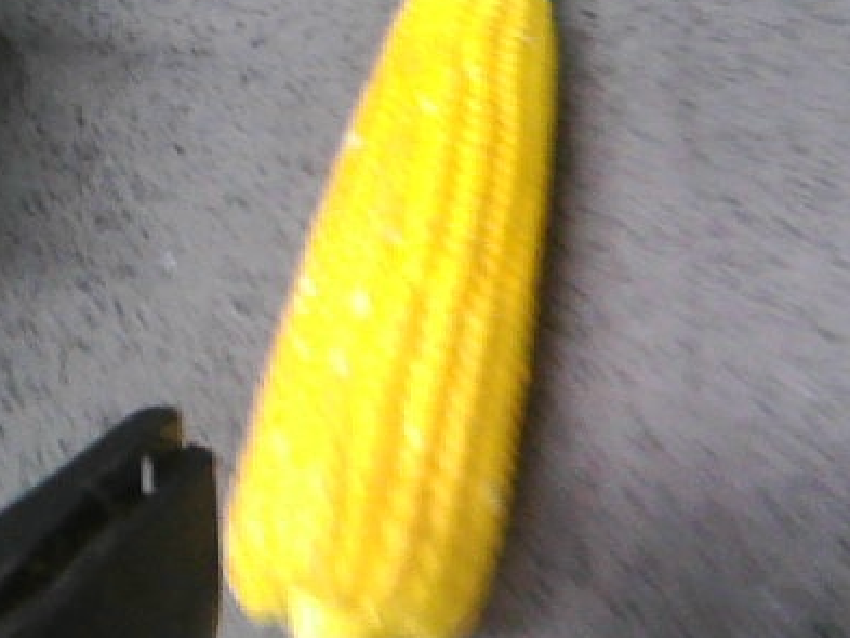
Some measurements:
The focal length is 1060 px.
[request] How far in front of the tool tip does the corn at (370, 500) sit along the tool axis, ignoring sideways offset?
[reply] Around 2.4 in
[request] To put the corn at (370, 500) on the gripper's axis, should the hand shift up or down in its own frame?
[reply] Down
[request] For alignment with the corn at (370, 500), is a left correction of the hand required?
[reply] Yep
